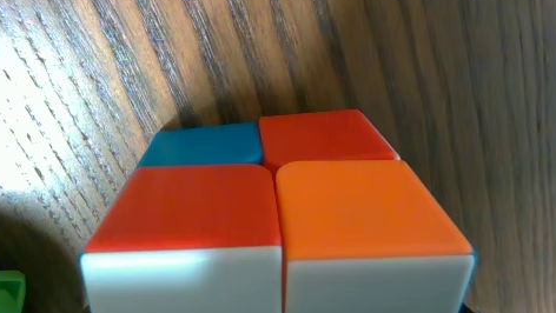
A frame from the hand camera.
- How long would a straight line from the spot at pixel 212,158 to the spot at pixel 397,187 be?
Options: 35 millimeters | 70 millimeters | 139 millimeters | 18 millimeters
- 35 millimeters
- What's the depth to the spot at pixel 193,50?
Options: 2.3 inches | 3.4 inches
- 3.4 inches
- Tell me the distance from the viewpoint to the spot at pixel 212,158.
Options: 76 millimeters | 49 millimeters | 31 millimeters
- 76 millimeters
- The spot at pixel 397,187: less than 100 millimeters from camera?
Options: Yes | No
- Yes
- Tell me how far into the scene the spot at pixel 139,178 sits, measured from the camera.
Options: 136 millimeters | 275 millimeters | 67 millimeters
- 67 millimeters
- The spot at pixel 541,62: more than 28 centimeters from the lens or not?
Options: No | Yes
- No
